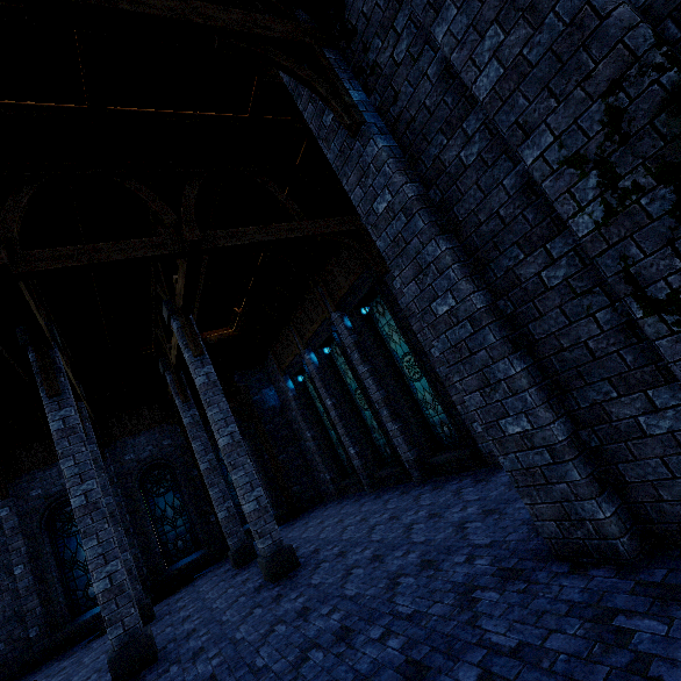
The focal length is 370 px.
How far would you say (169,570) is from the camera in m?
13.3

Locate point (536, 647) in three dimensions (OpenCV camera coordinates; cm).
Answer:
(153, 241, 289)

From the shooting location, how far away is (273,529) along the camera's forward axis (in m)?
8.37

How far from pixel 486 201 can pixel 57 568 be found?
16789mm

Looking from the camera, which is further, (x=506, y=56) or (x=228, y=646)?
(x=228, y=646)

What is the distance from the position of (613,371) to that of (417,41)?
12.6ft

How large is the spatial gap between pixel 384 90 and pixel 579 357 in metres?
3.72

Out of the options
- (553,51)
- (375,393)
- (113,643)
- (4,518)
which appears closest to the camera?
(553,51)

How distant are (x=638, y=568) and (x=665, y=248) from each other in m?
2.70

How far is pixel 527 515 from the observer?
5307 mm

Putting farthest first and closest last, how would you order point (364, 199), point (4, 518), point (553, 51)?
point (4, 518)
point (364, 199)
point (553, 51)

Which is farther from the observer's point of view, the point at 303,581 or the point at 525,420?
the point at 303,581

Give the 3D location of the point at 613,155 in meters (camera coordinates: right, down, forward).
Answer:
(1.93, -1.31, 2.72)

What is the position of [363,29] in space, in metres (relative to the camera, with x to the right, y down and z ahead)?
(0.26, -3.71, 4.56)

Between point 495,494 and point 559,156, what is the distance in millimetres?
5807

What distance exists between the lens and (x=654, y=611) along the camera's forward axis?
272 centimetres

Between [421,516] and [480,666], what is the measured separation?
477 centimetres

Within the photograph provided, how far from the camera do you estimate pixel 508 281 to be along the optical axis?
3890 millimetres

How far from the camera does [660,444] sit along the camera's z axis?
10.4 feet

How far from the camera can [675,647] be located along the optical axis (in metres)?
2.38

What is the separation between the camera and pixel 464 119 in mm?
3837

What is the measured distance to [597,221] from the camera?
289cm
